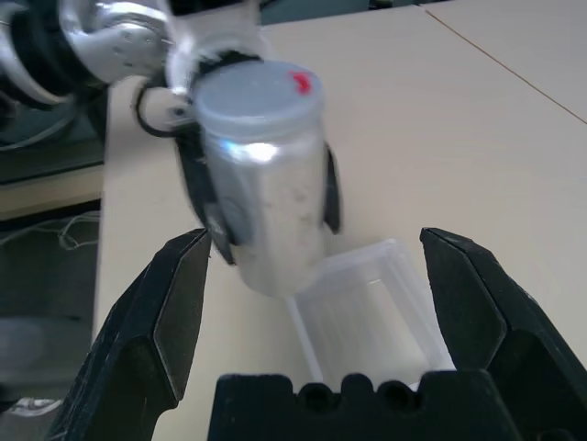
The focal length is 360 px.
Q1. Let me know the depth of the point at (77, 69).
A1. Approx. 22.9cm.

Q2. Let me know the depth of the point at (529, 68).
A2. Approx. 55.4cm.

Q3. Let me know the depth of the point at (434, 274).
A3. Approx. 11.1cm.

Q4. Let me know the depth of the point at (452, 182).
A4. Approx. 38.7cm.

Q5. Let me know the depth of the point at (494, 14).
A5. Approx. 72.3cm.

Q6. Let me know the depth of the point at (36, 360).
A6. Approx. 42.0cm.

